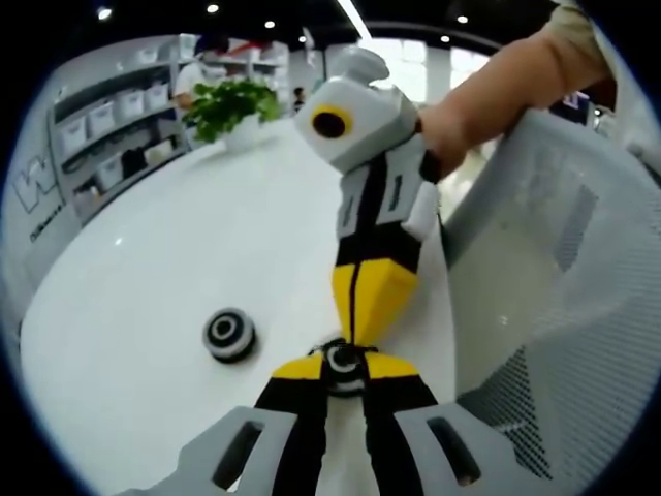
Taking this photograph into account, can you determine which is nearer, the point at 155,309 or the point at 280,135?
the point at 155,309

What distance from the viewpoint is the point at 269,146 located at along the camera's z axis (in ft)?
2.240

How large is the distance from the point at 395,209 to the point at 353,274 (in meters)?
0.044

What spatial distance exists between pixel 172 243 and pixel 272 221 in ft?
0.538

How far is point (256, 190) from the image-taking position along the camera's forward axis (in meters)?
0.369

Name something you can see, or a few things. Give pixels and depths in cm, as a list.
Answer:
- wheel (341, 360): 12.4 cm

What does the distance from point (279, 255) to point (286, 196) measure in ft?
0.470

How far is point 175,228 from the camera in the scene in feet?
0.964

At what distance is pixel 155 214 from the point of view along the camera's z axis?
35.5 cm

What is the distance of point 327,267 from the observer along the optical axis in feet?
0.695

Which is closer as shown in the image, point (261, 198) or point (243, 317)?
point (243, 317)

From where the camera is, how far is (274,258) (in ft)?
0.736

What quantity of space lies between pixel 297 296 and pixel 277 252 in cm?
6.7

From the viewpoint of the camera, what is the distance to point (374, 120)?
117mm

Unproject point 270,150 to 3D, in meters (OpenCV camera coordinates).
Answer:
(-0.216, -0.329, 0.618)

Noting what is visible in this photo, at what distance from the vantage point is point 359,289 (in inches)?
4.59

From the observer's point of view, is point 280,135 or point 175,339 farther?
point 280,135

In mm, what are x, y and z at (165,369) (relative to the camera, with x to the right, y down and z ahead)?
(-146, 98, 124)
